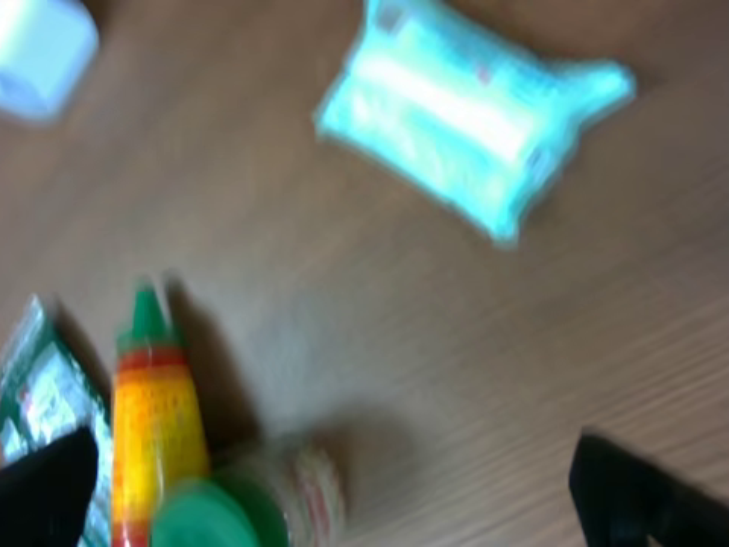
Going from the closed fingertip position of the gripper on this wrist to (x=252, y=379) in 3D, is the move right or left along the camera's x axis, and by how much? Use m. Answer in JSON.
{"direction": "left", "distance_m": 0.062}

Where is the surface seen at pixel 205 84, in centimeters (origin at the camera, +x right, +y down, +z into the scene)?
(-10.1, -12.1, 30.7)

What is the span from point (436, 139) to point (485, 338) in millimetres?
97

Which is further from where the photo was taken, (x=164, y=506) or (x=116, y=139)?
(x=116, y=139)

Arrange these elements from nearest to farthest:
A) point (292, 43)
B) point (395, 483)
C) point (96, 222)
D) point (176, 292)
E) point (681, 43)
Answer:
point (681, 43) < point (395, 483) < point (292, 43) < point (176, 292) < point (96, 222)

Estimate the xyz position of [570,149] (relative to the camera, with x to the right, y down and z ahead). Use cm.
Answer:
(9.0, -5.5, 22.3)

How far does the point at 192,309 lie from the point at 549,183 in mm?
222

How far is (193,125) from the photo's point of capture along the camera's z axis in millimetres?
311

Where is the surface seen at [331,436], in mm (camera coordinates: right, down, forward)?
(-19, 91, 275)

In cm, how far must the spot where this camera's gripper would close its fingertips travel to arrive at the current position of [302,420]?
19.6

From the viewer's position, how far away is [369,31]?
0.230 metres

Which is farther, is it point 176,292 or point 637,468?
point 176,292

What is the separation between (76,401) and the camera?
0.331m

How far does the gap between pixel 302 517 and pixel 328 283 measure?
0.389ft

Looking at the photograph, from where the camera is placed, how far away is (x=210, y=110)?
306 millimetres

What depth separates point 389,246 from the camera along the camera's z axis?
10.27 inches

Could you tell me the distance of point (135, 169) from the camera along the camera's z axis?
13.02 inches

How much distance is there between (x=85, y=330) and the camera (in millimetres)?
352

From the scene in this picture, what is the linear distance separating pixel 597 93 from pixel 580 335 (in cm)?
10.3

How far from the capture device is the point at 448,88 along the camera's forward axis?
211mm

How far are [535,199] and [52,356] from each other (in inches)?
13.27

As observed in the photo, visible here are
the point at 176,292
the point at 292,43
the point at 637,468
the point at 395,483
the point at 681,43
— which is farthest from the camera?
the point at 176,292

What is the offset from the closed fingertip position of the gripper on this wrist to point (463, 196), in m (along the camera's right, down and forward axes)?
(0.052, -0.070, 0.135)

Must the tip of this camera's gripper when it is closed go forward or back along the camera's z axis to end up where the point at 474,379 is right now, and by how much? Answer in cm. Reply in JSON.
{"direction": "forward", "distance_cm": 15.0}

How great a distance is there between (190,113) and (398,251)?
168 mm

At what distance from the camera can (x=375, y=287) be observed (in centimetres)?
26.4

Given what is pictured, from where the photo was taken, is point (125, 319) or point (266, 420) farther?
point (125, 319)
